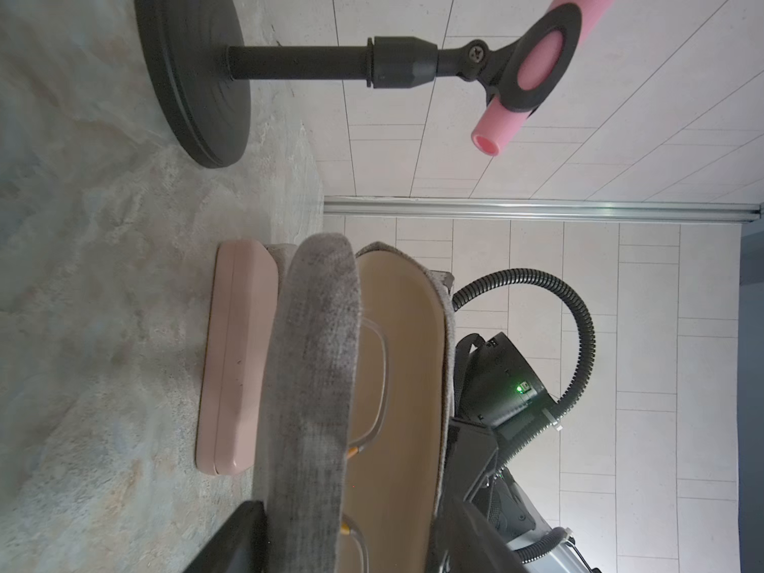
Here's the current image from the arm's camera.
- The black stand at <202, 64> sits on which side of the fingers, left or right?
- left
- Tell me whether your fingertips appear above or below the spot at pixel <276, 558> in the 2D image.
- above
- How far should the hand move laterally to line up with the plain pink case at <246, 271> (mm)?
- 80 mm to the left
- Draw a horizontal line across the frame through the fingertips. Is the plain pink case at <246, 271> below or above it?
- above
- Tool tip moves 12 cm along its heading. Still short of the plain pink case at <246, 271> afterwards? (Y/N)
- Y
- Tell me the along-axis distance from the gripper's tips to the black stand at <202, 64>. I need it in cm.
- 16.9 cm
